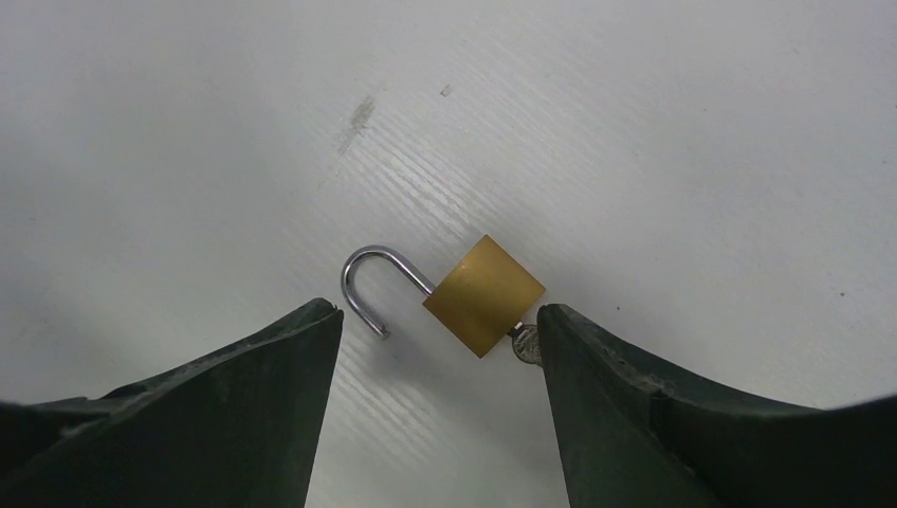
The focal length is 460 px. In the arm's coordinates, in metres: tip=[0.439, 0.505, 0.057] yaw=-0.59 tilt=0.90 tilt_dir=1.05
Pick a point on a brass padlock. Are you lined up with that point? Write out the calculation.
Brass padlock: at (487, 293)
Where the gripper would land if it went straight down: (443, 302)
Error right in the picture ≈ 0.017 m
Error up in the picture ≈ 0.004 m
Picture right, in the arm's axes = (cos(yaw), sin(yaw)) = (cos(-0.59), sin(-0.59)) = (0.831, -0.556)
Picture up, in the arm's axes = (-sin(yaw), cos(yaw)) = (0.556, 0.831)
Move = error right · picture right + error up · picture up = 0.017 · (0.831, -0.556) + 0.004 · (0.556, 0.831) = (0.016, -0.006) m
Goal = tip + move = (0.439, 0.505) + (0.016, -0.006) = (0.455, 0.499) m
Length of the move = √(0.016² + (-0.006)²) = 0.017 m
Lined up (within 0.02 m)? 0.017 < 0.02, so yes
